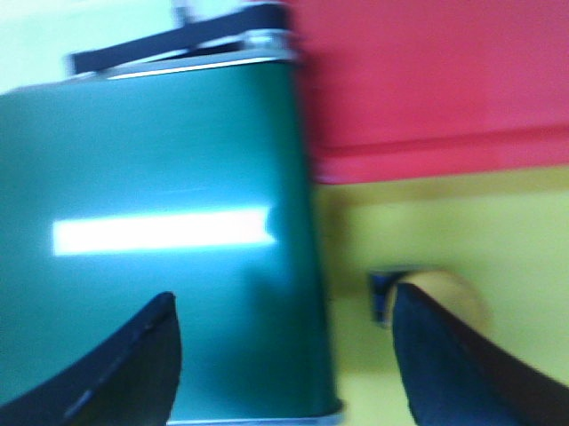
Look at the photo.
<question>Is the yellow button at (450, 287) to the gripper's left or to its right?
(A) left
(B) right</question>
<answer>(B) right</answer>
<question>how far from the red tray at (428, 79) are the gripper tips right now
(A) 16.3 inches
(B) 7.4 inches
(C) 35.5 inches</question>
<answer>(B) 7.4 inches</answer>
<question>How far ahead, along the approach direction, is the yellow button at (450, 287) from the gripper fingers?
(A) 1.9 inches
(B) 0.6 inches
(C) 1.1 inches</question>
<answer>(A) 1.9 inches</answer>
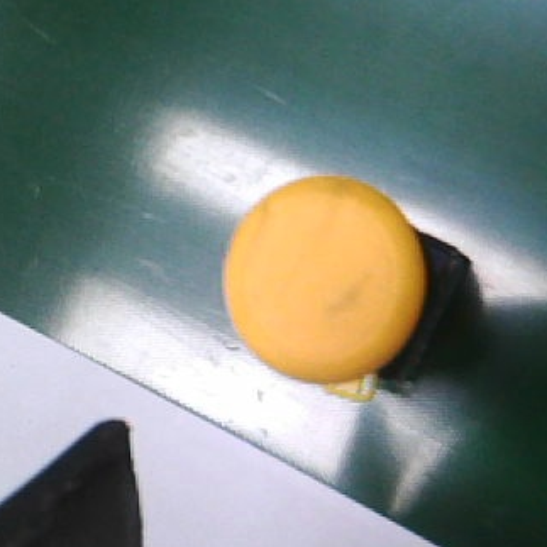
<question>how far from the yellow button at (325, 280) are the gripper tips right now
(A) 3.4 inches
(B) 1.8 inches
(C) 6.4 inches</question>
<answer>(B) 1.8 inches</answer>
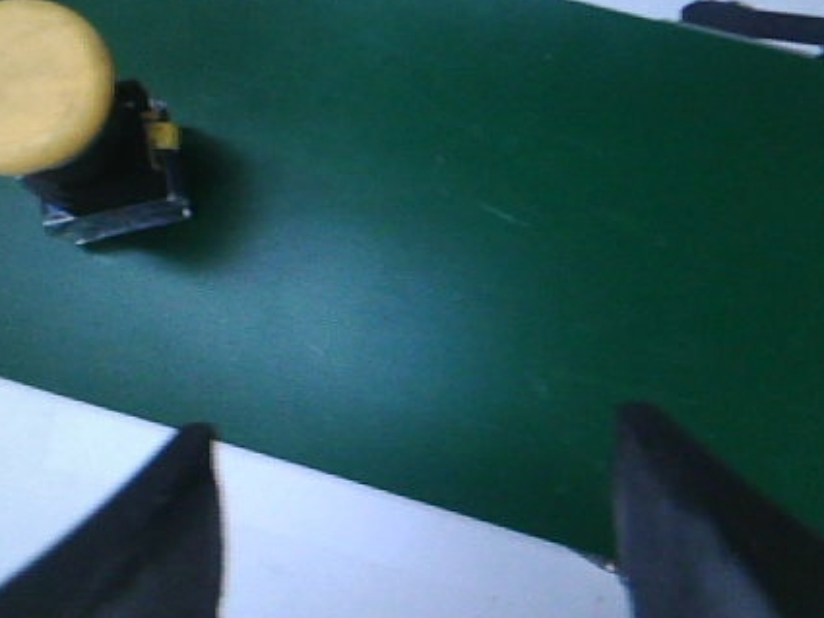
<question>how far from the yellow button are the gripper tips right now
(A) 4.9 inches
(B) 10.8 inches
(C) 2.2 inches</question>
<answer>(A) 4.9 inches</answer>
